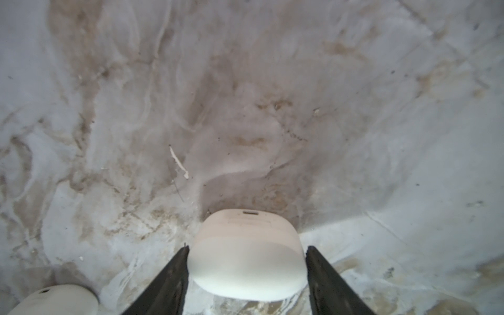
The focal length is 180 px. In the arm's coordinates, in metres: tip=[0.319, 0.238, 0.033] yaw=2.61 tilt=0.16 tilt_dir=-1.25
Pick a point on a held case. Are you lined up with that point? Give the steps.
Held case: at (246, 259)
Where the gripper would land: (245, 256)
Gap right in the picture ~ 0.002 m
Gap up in the picture ~ 0.009 m
Picture right, in the arm's axes = (cos(yaw), sin(yaw)) = (cos(2.61), sin(2.61)) = (-0.862, 0.507)
Picture up, in the arm's axes = (-sin(yaw), cos(yaw)) = (-0.507, -0.862)
Move = gap right * picture right + gap up * picture up = 0.002 * (-0.862, 0.507) + 0.009 * (-0.507, -0.862) = (-0.006, -0.007) m
Target = tip + move = (0.319, 0.238) + (-0.006, -0.007) = (0.313, 0.231) m
Distance to move = sqrt((-0.006)**2 + (-0.007)**2) = 0.009 m
Lined up (within 0.02 m)? 0.009 < 0.02, so yes
